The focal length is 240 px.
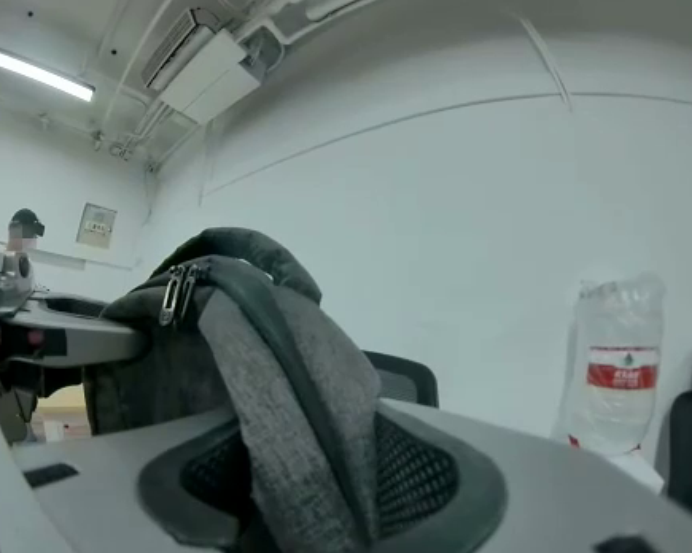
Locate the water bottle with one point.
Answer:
[622, 355]

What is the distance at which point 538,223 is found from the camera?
0.690 m

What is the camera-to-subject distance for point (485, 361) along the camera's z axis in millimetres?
702

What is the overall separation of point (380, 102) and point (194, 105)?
1.552m

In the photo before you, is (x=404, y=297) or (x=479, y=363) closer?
(x=479, y=363)

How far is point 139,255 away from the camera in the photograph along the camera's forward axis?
97.78 inches

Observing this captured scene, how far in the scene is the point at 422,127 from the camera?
95.4cm

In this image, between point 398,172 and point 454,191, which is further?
point 398,172

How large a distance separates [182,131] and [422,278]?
9.832 feet

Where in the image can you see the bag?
(209, 301)

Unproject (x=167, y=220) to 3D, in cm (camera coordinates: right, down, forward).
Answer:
(-187.1, -62.2, 213.4)

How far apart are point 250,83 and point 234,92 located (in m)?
0.165

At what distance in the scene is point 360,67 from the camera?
1.210 metres

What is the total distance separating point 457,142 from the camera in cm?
86.9

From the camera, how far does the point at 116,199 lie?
227.4 cm

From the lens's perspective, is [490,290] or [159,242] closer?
[490,290]

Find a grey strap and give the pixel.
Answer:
[288, 499]

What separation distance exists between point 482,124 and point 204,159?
2239 mm

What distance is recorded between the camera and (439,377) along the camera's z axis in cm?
76.3

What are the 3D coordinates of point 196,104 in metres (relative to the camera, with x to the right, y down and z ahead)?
(-1.174, -1.427, 1.509)
